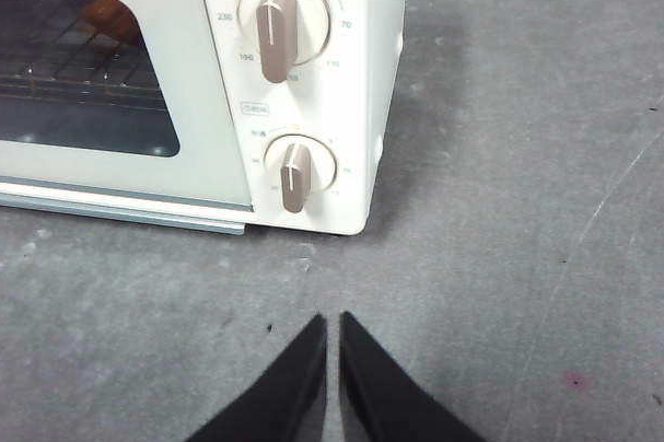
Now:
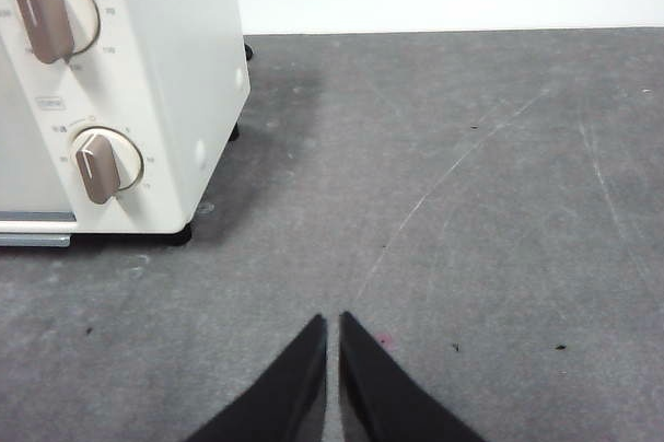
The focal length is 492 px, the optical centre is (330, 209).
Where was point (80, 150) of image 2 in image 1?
[286, 164]
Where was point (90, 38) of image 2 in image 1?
[315, 50]
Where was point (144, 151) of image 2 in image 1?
[342, 161]
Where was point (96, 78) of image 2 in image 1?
[311, 89]
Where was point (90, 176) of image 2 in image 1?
[290, 188]
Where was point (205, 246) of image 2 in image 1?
[368, 240]
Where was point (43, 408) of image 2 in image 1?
hidden
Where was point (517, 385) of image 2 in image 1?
out of view
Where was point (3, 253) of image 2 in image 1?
[170, 227]
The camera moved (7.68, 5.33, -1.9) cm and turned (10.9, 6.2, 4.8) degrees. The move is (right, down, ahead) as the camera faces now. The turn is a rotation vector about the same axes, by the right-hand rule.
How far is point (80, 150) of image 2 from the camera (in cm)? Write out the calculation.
Match in image 1: (286, 164)
Lens distortion: small
Without the rotation = (286, 164) rotated by (-10.9, -6.2, -4.8) degrees = (232, 264)
Shift in x = 232 - 80 = 152 px
Pixels from centre = 232 - 330 = -98 px
Depth = (focal length · move right - pixels from centre · move ahead) / shift = (492 · 7.68 - (-98) · (-1.9)) / 152 = (3778.56 - 186.2) / 152 = 3592.36 / 152 = 23.6 cm
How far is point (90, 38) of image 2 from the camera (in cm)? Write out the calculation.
Match in image 1: (315, 50)
Lens distortion: small
Without the rotation = (315, 50) rotated by (-10.9, -6.2, -4.8) degrees = (254, 151)
Shift in x = 254 - 90 = 164 px
Pixels from centre = 254 - 330 = -76 px
Depth = (focal length · move right - pixels from centre · move ahead) / shift = (492 · 7.68 - (-76) · (-1.9)) / 164 = (3778.56 - 144.4) / 164 = 3634.16 / 164 = 22.2 cm
